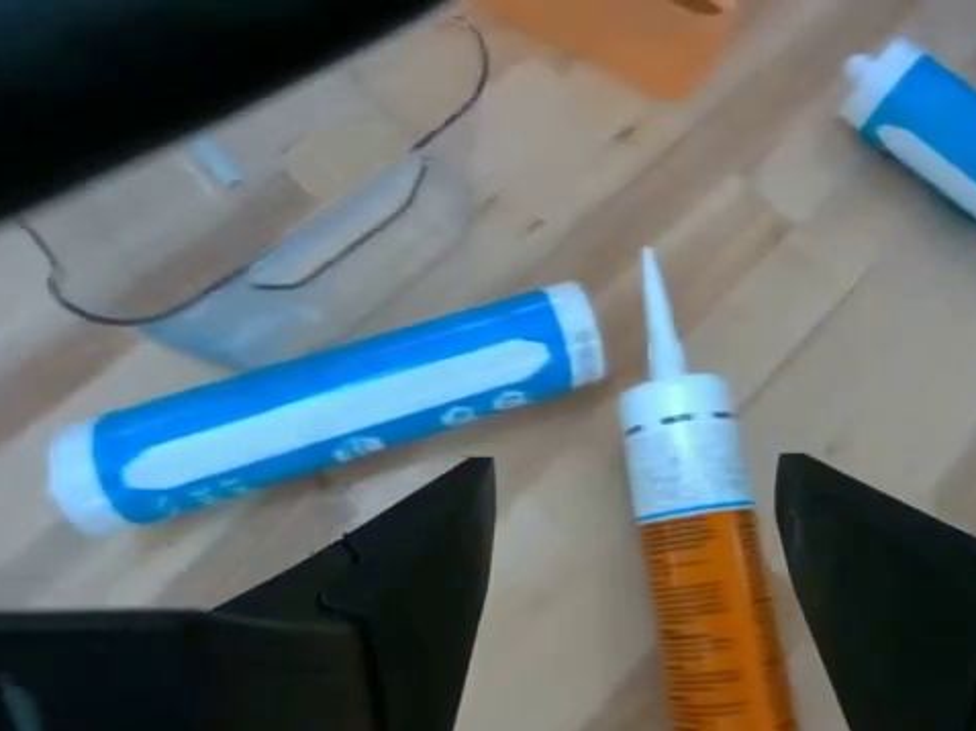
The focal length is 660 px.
Query: Told to pick the object farther right in the photo, which should the robot choose: the blue tube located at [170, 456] or the white nozzle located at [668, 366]?
[A] the white nozzle
[B] the blue tube
Result: A
Query: If you stood where the camera is, facing the same way, which way, left or right, would you turn your head to look straight at the white nozzle?
[A] right
[B] left
Result: A
Query: If I tell the robot to shift its gripper leftward in the camera frame, will that help it reach the blue tube?
[A] yes
[B] no
Result: A
